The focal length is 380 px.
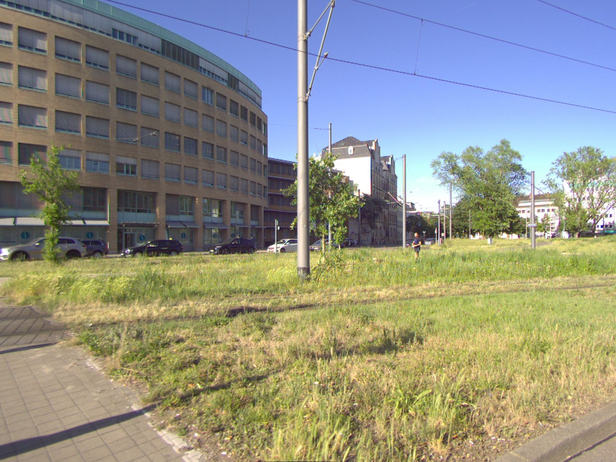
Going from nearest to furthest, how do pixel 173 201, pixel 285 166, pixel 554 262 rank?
pixel 554 262
pixel 173 201
pixel 285 166

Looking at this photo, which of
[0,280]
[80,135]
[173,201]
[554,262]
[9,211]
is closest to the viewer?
[0,280]

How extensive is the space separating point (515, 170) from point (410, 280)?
80186mm

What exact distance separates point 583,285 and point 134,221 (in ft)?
137

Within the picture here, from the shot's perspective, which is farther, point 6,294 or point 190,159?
point 190,159

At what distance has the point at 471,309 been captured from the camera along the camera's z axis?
6.81 m

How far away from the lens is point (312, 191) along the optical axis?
15.2 meters

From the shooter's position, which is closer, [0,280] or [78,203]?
[0,280]

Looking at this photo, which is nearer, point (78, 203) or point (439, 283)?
point (439, 283)

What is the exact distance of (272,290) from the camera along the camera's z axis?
31.7ft

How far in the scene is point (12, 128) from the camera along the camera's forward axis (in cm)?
3472

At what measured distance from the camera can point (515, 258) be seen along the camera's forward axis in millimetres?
15805

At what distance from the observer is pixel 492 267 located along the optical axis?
14.1 m

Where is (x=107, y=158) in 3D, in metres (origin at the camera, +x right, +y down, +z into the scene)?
(-21.28, -7.45, 39.89)

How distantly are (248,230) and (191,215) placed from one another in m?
11.8

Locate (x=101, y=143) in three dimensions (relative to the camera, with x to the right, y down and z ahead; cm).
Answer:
(-2167, -882, 3945)

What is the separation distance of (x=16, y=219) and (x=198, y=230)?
19.0 metres

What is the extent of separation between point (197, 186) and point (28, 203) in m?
18.0

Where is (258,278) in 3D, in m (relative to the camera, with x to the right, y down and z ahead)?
(-1.52, 1.40, 11.57)

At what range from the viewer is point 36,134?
35.8m

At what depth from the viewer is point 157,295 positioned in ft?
27.5

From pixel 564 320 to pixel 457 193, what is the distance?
263ft

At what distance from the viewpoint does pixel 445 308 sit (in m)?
6.84
